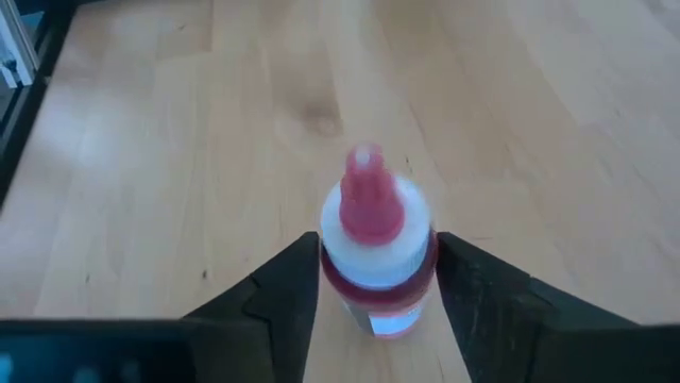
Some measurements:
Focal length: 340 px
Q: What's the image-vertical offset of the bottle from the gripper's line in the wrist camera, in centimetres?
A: up 1.3
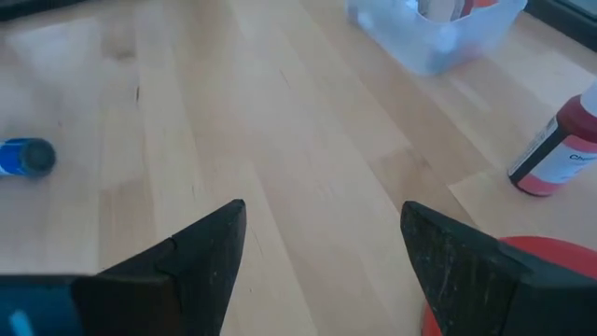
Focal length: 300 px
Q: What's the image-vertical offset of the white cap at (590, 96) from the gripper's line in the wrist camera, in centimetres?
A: up 3.3
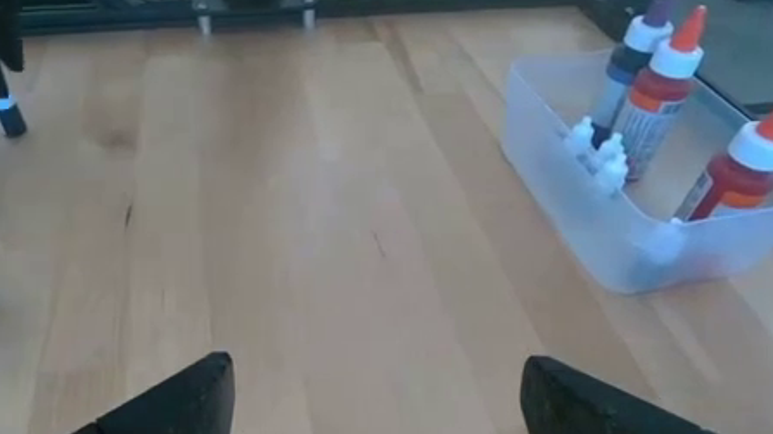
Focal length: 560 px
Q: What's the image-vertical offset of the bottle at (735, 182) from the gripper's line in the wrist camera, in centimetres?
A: up 0.5
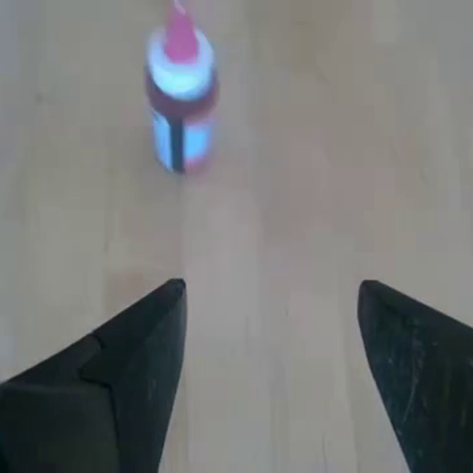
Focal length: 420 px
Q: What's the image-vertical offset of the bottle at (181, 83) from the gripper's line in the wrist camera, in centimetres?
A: up 5.3
